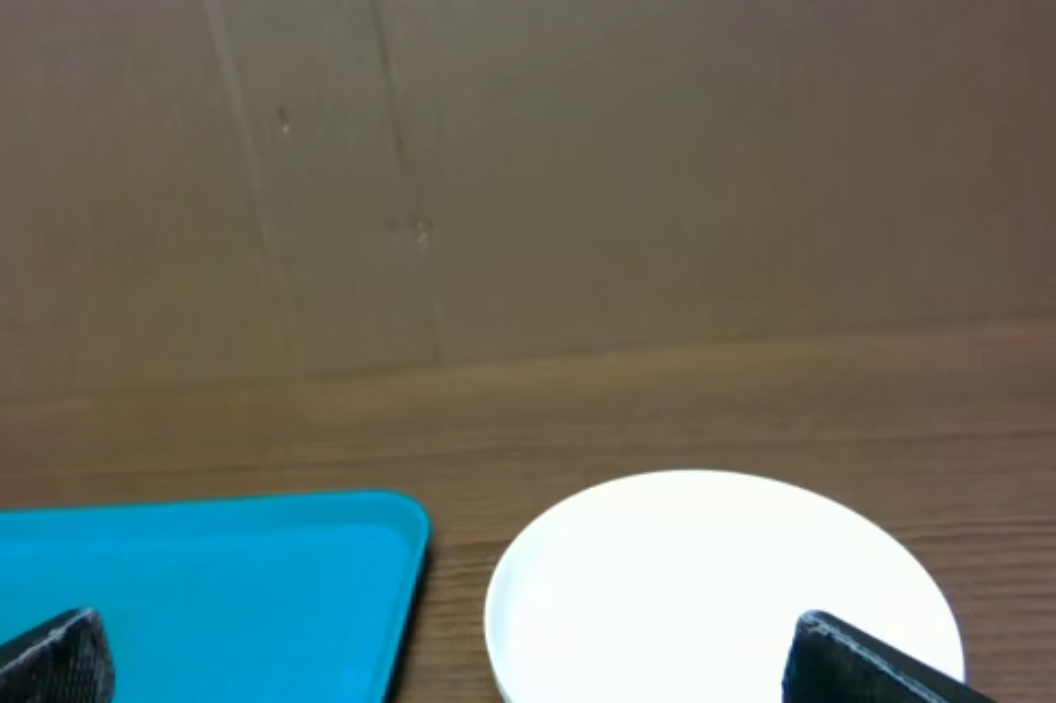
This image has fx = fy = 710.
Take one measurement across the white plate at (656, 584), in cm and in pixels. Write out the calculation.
Actual size ~ 18.3 cm
Opposite edges: (486, 623), (956, 629)
Size in pixels = sqrt((956 - 486)**2 + (629 - 623)**2) = 470 px
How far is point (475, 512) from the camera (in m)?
0.442
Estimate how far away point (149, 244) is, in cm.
66.7
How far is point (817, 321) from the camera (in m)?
0.569
